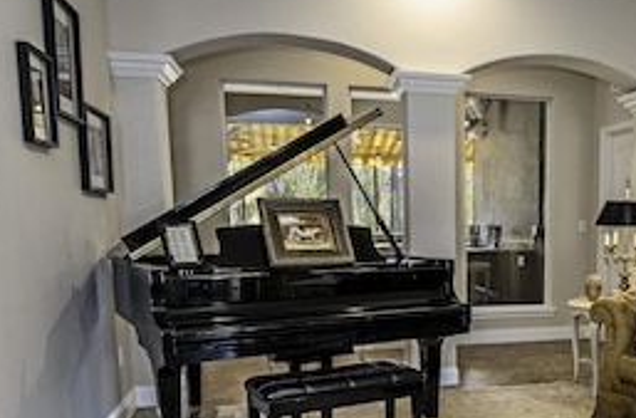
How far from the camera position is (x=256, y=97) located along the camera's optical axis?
26.7 ft

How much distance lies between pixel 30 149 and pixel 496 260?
16.4ft

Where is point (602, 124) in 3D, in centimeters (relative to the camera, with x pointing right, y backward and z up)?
(279, -693, 85)

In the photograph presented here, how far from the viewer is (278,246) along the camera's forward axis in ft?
12.0

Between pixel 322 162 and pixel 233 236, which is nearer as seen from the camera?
pixel 233 236

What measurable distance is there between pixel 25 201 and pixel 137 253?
1218mm

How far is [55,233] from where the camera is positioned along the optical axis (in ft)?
11.8

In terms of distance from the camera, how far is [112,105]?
4900 mm

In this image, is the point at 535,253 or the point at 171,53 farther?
the point at 535,253

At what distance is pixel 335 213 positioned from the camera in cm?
387

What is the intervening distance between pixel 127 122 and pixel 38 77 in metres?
1.54

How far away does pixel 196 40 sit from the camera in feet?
16.2

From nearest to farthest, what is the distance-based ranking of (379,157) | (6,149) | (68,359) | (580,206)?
(6,149) → (68,359) → (580,206) → (379,157)

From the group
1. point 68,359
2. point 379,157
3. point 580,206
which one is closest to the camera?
point 68,359

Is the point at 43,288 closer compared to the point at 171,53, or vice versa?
the point at 43,288

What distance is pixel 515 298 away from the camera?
721 centimetres

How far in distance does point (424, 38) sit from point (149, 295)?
8.63 feet

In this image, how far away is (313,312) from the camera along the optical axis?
3.48 metres

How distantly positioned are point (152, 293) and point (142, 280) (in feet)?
0.59

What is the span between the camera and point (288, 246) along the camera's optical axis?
3.69 metres

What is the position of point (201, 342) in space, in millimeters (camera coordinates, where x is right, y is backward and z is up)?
(-469, -3245, -578)

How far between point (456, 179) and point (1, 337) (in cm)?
308

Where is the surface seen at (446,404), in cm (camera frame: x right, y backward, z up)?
(81, -450, -125)
